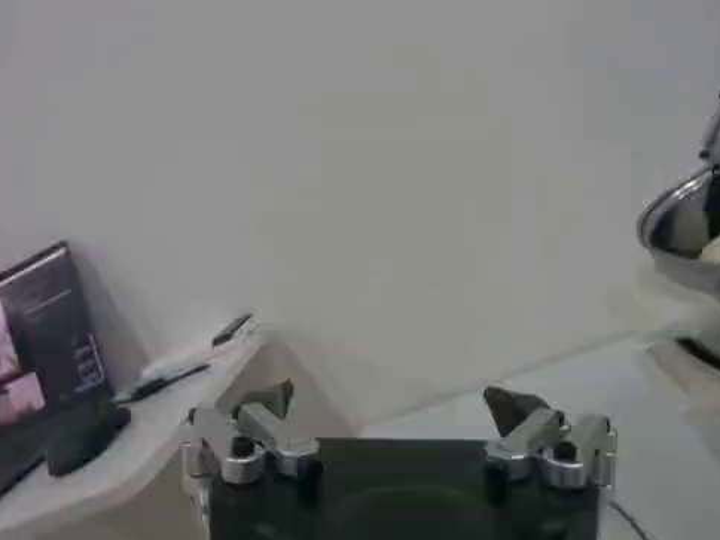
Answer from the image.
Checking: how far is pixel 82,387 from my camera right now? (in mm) 773
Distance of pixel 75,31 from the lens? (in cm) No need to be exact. 70
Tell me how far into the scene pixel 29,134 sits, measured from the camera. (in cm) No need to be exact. 75
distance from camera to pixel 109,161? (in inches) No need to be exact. 29
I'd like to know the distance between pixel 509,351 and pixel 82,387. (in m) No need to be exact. 0.66
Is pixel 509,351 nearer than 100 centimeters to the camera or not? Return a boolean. True
